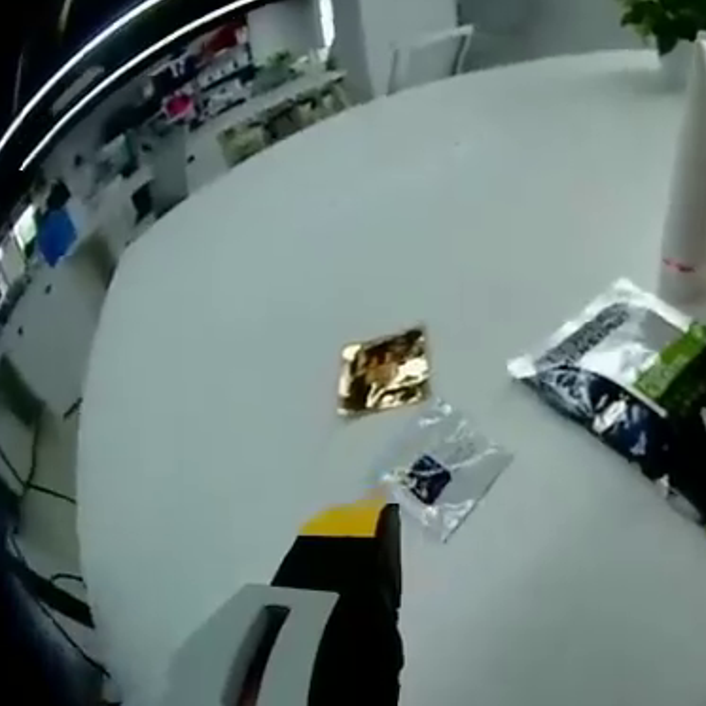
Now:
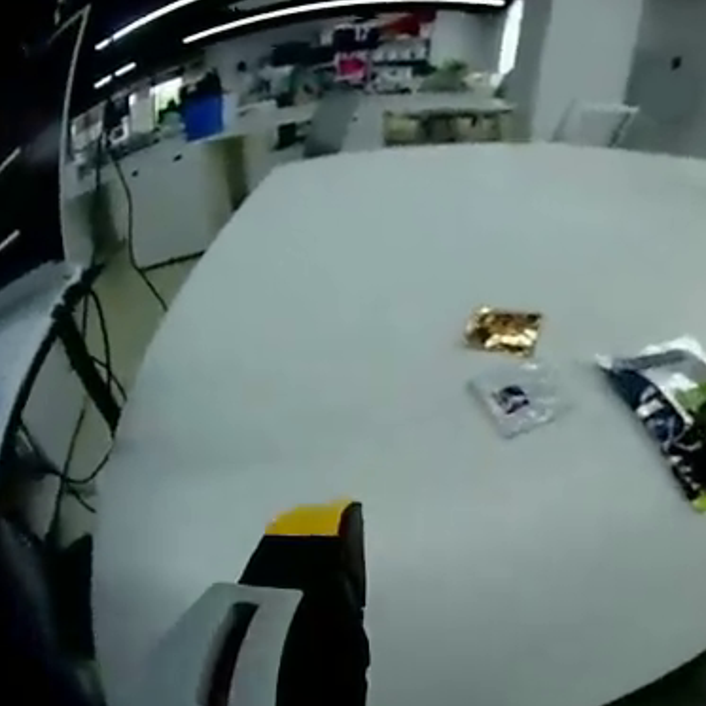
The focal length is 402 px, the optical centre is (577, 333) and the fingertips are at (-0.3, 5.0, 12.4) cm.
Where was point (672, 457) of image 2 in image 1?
[661, 476]
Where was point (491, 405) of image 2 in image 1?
[406, 502]
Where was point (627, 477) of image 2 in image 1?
[610, 532]
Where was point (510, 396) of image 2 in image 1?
[423, 475]
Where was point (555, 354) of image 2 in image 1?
[459, 385]
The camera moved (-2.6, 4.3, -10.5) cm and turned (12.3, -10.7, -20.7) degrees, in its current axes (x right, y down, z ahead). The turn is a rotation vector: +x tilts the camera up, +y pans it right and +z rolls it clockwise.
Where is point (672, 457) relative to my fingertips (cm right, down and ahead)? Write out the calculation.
Same point in image 1: (661, 476)
Lens distortion: small
Corrected for the turn = (661, 476) rotated by (-12.3, 10.7, 20.7) degrees = (673, 632)
Shift in y = 632 - 457 = 175 px
Pixels from centre = 632 - 333 = 299 px
Depth = (focal length * move down - pixels from centre * move ahead) / shift = (402 * 4.3 - 299 * (-10.5)) / 175 = (1728.6 - (-3139.5)) / 175 = 4868.1 / 175 = 27.8 cm
Right of the camera: about 7.0 cm
Down from the camera: about 9.0 cm
Offset = (right, down, depth) - fingertips = (7.0, 9.0, 27.8) - (-0.3, 5.0, 12.4) = (7.3, 4.0, 15.4) cm
Between the fingers? no
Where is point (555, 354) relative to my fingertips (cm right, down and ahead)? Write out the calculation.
Same point in image 1: (459, 385)
Lens distortion: small
Corrected for the turn = (459, 385) rotated by (-12.3, 10.7, 20.7) degrees = (507, 438)
Shift in y = 438 - 354 = 84 px
Pixels from centre = 438 - 333 = 105 px
Depth = (focal length * move down - pixels from centre * move ahead) / shift = (402 * 4.3 - 105 * (-10.5)) / 84 = (1728.6 - (-1102.5)) / 84 = 2831.1 / 84 = 33.7 cm
Right of the camera = (x - centre x) * depth / focal length = (555 - 577) * 33.7 / 402 = -1.8 cm
Down from the camera = (y - centre y) * depth / focal length = (354 - 333) * 33.7 / 402 = 1.8 cm
Offset = (right, down, depth) - fingertips = (-1.8, 1.8, 33.7) - (-0.3, 5.0, 12.4) = (-1.5, -3.2, 21.3) cm
Between the fingers? no
